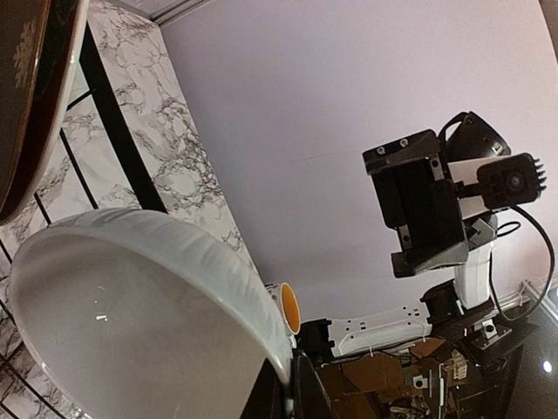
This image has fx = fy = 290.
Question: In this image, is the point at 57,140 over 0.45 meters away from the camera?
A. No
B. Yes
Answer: A. No

